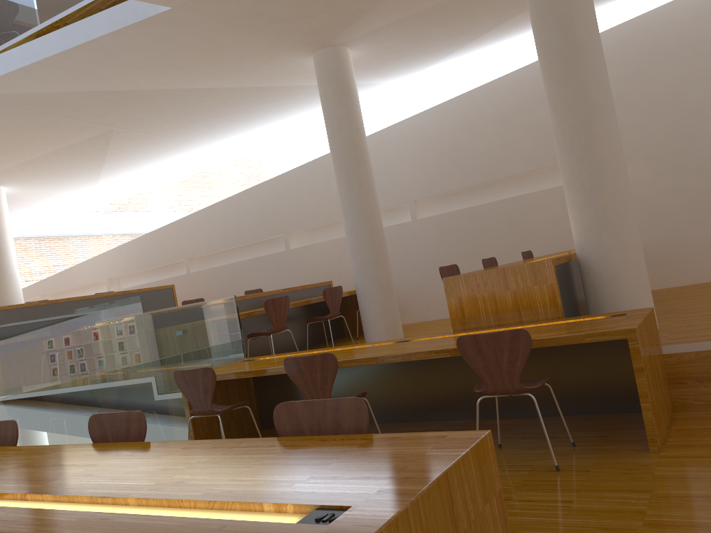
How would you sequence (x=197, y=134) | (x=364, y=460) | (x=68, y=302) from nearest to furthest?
(x=364, y=460), (x=68, y=302), (x=197, y=134)

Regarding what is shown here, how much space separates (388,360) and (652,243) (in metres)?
4.57

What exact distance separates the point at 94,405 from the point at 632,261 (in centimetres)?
372

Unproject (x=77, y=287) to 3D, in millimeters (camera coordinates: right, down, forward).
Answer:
(-5695, 437, 12705)

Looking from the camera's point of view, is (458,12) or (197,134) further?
(197,134)

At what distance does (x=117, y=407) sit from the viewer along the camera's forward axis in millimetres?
4278

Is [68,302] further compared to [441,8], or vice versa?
[68,302]

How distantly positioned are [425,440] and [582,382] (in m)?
2.47

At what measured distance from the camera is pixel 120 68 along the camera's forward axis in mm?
6636

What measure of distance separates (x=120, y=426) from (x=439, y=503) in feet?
5.96

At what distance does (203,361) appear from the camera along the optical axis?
4927 mm

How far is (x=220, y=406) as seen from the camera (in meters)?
4.40

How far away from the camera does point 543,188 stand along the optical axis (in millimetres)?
7713

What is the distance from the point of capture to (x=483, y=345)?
311 cm

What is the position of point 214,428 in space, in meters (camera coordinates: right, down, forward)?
(-1.09, 1.25, 4.78)

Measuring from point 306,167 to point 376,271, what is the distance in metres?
3.18

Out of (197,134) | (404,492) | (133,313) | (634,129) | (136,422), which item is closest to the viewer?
(404,492)

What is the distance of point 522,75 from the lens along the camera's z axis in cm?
753

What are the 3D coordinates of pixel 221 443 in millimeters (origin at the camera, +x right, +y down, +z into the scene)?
(-459, 605, 2125)

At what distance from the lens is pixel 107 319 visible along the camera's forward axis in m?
6.02

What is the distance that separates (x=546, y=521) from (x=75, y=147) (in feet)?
28.5

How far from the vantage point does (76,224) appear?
1241 cm

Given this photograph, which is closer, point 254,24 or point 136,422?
point 136,422
